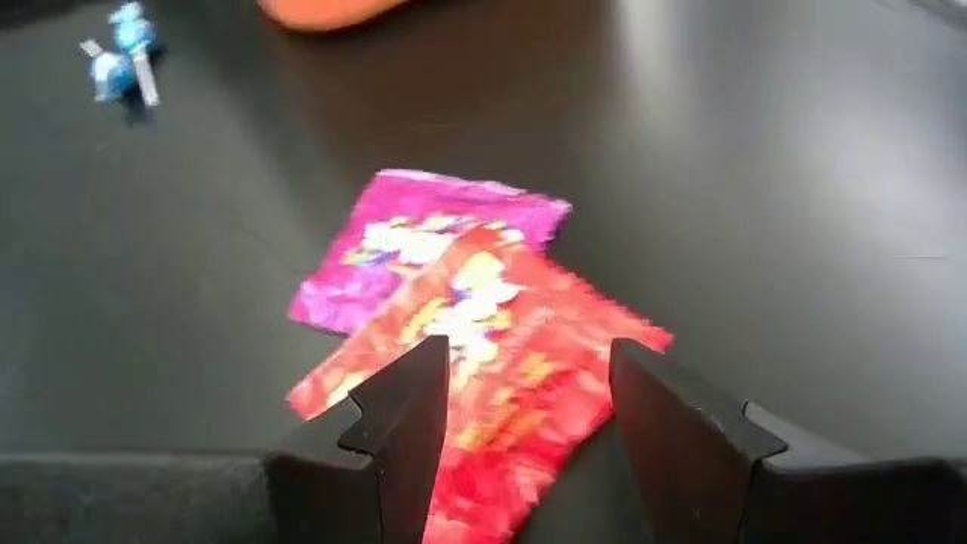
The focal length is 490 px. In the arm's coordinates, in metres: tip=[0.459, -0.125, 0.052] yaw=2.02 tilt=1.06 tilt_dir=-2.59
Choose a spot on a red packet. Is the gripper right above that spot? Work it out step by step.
Red packet: at (529, 324)
Going straight down, the gripper lands at: (547, 419)
Gap right in the picture ≈ -0.002 m
Gap up in the picture ≈ 0.028 m
Picture right, in the arm's axes = (cos(yaw), sin(yaw)) = (cos(2.02), sin(2.02)) = (-0.434, 0.901)
Picture up, in the arm's axes = (-sin(yaw), cos(yaw)) = (-0.901, -0.434)
Move = gap right × picture right + gap up × picture up = -0.002 × (-0.434, 0.901) + 0.028 × (-0.901, -0.434) = (-0.024, -0.014) m
Target = tip + move = (0.459, -0.125) + (-0.024, -0.014) = (0.435, -0.139) m
Length of the move = √((-0.024)² + (-0.014)²) = 0.028 m
Lined up (within 0.02 m)? 0.028 ≥ 0.02, so no
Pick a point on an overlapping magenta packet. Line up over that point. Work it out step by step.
Overlapping magenta packet: at (417, 206)
Going straight down, the gripper lands at: (547, 419)
Gap right in the picture ≈ -0.042 m
Gap up in the picture ≈ 0.087 m
Picture right, in the arm's axes = (cos(yaw), sin(yaw)) = (cos(2.02), sin(2.02)) = (-0.434, 0.901)
Picture up, in the arm's axes = (-sin(yaw), cos(yaw)) = (-0.901, -0.434)
Move = gap right × picture right + gap up × picture up = -0.042 × (-0.434, 0.901) + 0.087 × (-0.901, -0.434) = (-0.060, -0.076) m
Target = tip + move = (0.459, -0.125) + (-0.060, -0.076) = (0.399, -0.201) m
Length of the move = √((-0.060)² + (-0.076)²) = 0.097 m
Lined up already (within 0.02 m)? 0.097 ≥ 0.02, so no
